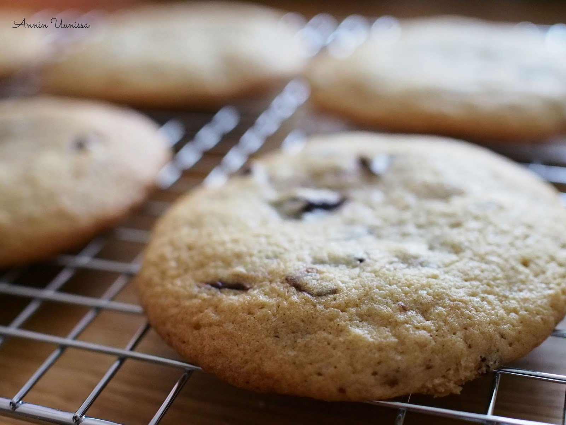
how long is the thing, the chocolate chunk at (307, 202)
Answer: 0.6 inches
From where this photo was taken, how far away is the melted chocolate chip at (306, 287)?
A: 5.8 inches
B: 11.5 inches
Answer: A: 5.8 inches
